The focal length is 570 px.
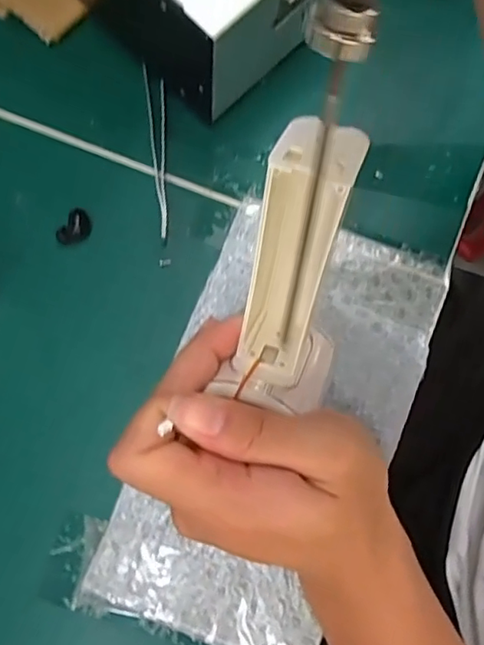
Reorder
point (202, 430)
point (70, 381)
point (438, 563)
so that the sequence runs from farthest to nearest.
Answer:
point (438, 563), point (70, 381), point (202, 430)

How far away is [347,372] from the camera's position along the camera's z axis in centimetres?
30.7

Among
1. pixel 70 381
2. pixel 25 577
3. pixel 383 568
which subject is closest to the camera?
pixel 383 568

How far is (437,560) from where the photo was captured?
0.391 m

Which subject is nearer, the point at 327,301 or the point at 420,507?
the point at 327,301

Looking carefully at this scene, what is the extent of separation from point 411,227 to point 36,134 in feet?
0.733

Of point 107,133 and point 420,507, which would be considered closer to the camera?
point 107,133

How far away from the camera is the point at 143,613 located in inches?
11.05

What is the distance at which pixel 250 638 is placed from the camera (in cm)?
27.9

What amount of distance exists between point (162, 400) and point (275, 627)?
147mm

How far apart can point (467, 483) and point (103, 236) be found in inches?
11.67

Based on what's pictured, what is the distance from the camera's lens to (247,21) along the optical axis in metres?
0.300

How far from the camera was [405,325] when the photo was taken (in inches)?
12.11

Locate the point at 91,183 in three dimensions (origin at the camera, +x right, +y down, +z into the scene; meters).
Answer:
(-0.087, -0.081, 0.334)

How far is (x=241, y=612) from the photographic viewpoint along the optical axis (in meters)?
0.281

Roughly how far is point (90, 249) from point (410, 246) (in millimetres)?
180

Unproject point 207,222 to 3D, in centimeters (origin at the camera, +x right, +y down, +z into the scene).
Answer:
(-2.0, -5.7, 32.8)

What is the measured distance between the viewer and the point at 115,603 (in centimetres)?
28.2

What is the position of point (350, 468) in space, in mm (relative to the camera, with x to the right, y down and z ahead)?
(40, 54, 211)

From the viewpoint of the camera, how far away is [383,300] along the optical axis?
314 mm

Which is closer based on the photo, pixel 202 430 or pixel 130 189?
pixel 202 430

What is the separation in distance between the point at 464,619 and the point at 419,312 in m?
0.208

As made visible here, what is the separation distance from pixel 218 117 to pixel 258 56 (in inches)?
1.55
